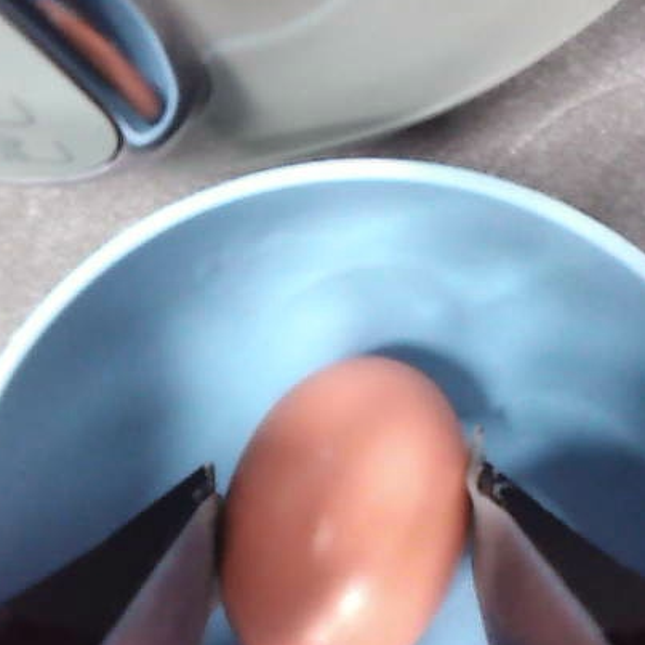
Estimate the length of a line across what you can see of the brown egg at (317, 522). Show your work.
Real size ~ 4.0 cm
Opposite edges: (226, 516), (464, 532)
Apparent size = sqrt((464 - 226)**2 + (532 - 516)**2) = 239 px
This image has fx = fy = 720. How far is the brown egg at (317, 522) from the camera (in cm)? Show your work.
Distance from the camera = focal length * real size / apparent size = 720 * 4.0 / 239 = 12.1 cm
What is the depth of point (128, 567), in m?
0.09
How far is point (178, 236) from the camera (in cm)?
10.4
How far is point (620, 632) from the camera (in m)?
0.08
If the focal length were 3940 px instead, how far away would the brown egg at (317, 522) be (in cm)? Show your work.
Distance from the camera = focal length * real size / apparent size = 3940 * 4.0 / 239 = 65.9 cm
